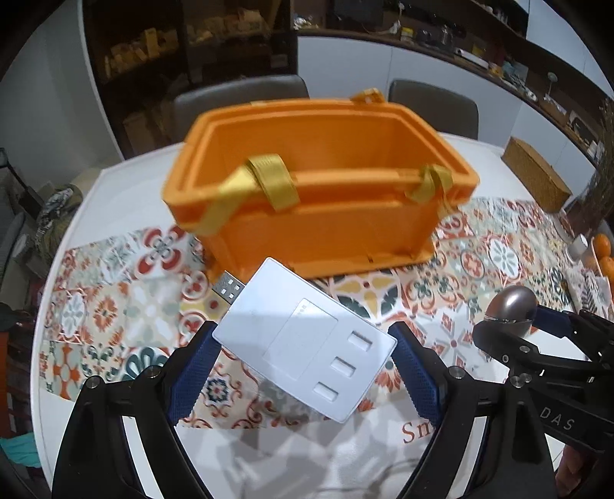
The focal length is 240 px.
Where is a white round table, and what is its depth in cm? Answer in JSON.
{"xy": [127, 180], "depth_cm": 41.6}
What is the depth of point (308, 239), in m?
0.230
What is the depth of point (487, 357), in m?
0.217
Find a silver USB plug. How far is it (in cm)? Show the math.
Location: (229, 286)
Edge pixels: (220, 297), (235, 278)
Apparent size = sqrt((235 - 220)^2 + (297 - 278)^2) = 24 px
Physical size ≈ 1.2 cm
Distance = focal length * physical size / apparent size = 240 * 1.2 / 24 = 12.0 cm
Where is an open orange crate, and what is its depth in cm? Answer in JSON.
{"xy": [319, 215], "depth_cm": 19.3}
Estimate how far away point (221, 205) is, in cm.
15.6
